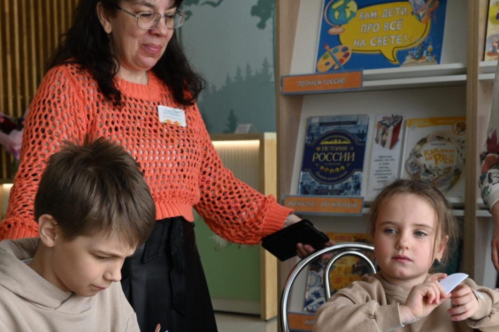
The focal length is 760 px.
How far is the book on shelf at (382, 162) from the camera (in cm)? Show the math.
Edges: (382, 115), (371, 200)
Real size: about 36.8 cm
Apparent size = sqrt((382 - 371)^2 + (200 - 115)^2) = 86 px
Distance = focal length * real size / apparent size = 760 * 36.8 / 86 = 325.2 cm
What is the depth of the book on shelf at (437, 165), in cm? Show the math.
Edges: (452, 116), (452, 202)
Real size: about 35.5 cm
Apparent size = 202 - 116 = 86 px
Distance = focal length * real size / apparent size = 760 * 35.5 / 86 = 313.7 cm
